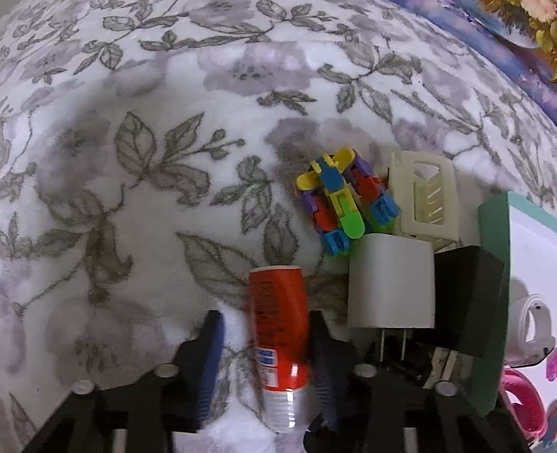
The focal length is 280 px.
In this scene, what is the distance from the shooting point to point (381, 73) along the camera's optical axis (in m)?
0.19

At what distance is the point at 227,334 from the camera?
120 millimetres

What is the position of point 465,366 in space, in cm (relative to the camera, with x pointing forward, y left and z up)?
(13.0, -12.0, -8.5)

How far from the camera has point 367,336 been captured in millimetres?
128

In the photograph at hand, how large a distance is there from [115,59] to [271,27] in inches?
5.04

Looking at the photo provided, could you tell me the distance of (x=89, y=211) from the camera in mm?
126

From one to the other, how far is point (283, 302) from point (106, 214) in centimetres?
10.2

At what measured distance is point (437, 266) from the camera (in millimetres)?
127

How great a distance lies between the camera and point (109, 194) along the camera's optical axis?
130 millimetres

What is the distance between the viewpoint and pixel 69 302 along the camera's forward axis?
0.361 feet

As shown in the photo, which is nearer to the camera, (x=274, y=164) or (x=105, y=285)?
(x=105, y=285)

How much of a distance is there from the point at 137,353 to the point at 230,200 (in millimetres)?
89

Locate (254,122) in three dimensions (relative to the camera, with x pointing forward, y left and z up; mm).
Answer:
(156, 13, 62)

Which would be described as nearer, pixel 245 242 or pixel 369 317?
pixel 369 317

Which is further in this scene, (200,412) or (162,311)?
(162,311)

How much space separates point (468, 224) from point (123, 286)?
0.21 m

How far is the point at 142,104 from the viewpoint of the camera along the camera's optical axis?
5.90 inches
